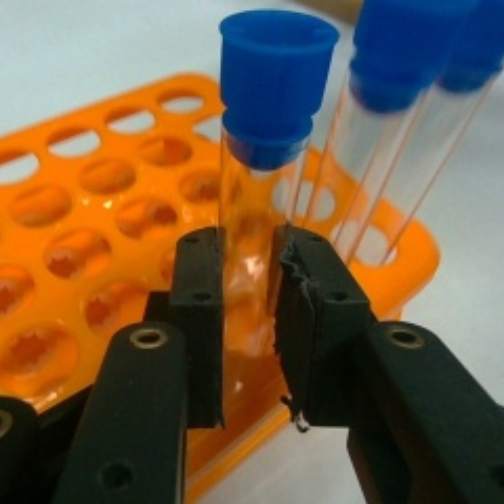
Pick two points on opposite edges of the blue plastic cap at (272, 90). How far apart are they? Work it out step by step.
Physical size ≈ 1.2 cm
Opposite edges: (221, 90), (322, 90)
Size in the image = 322 - 221 = 101 px
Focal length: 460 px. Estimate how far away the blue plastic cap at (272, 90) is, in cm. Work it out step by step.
Distance = focal length * physical size / size in the image = 460 * 1.2 / 101 = 5.5 cm
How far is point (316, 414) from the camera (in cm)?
8.1
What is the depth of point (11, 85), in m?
0.265
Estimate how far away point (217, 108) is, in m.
0.172
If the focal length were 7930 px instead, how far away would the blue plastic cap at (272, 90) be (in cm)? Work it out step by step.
Distance = focal length * physical size / size in the image = 7930 * 1.2 / 101 = 94.2 cm
